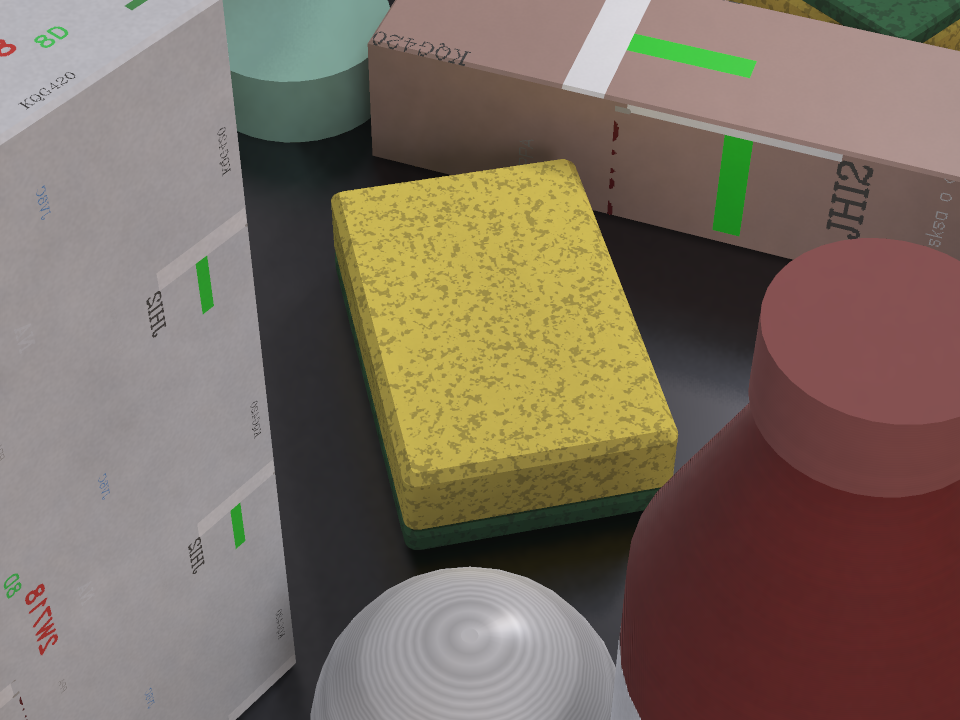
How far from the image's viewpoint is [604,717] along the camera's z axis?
33.6cm

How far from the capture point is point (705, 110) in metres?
0.453

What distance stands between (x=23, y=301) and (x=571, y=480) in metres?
0.163

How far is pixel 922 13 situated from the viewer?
0.480 metres

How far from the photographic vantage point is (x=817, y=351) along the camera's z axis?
22.6 centimetres

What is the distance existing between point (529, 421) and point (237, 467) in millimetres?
86

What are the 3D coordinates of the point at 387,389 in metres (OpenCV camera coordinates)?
(-0.019, 0.006, 0.412)

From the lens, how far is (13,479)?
288mm

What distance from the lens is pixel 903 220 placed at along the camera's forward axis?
45.1 centimetres

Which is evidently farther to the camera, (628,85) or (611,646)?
(628,85)

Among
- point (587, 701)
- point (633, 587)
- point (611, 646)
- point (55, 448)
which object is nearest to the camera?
point (633, 587)

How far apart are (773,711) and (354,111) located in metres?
0.284

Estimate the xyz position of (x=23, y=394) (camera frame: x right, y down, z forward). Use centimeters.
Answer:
(-6.5, 0.5, 28.0)

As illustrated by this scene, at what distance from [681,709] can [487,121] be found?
0.242m

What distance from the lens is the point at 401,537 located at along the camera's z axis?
0.416 metres

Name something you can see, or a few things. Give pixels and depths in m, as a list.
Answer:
- cap (300, 65): 0.490 m

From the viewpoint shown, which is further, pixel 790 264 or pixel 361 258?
pixel 361 258

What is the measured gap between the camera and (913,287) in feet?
0.764
